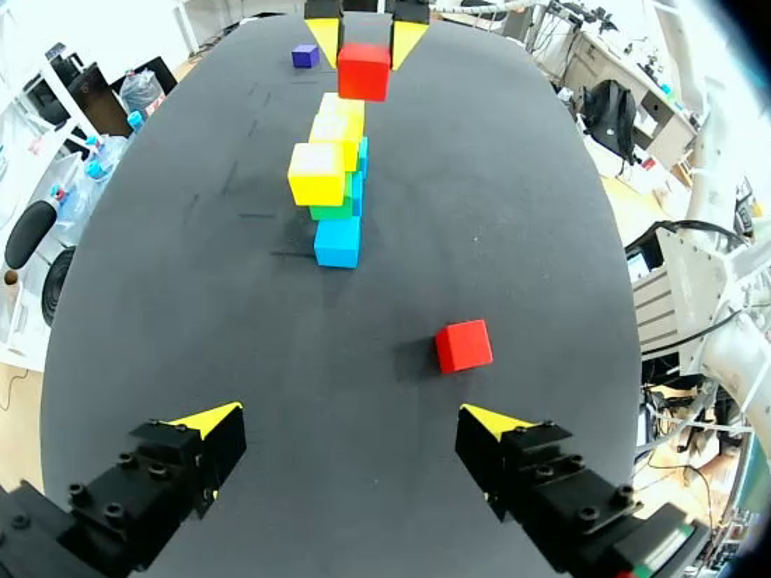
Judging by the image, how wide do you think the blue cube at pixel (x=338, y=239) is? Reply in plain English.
The span of the blue cube at pixel (x=338, y=239) from edge to edge is 3 centimetres.
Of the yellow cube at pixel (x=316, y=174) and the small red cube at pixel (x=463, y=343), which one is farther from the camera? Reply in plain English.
Ranking the small red cube at pixel (x=463, y=343) and the yellow cube at pixel (x=316, y=174) by depth, the farther comes out as the small red cube.
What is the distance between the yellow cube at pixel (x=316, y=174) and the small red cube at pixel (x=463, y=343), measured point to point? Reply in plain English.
The vector from the yellow cube at pixel (x=316, y=174) to the small red cube at pixel (x=463, y=343) has a length of 14 centimetres.
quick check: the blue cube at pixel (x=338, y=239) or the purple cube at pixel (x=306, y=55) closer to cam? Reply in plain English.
Comparing the blue cube at pixel (x=338, y=239) with the purple cube at pixel (x=306, y=55), the nearer to the camera is the blue cube.
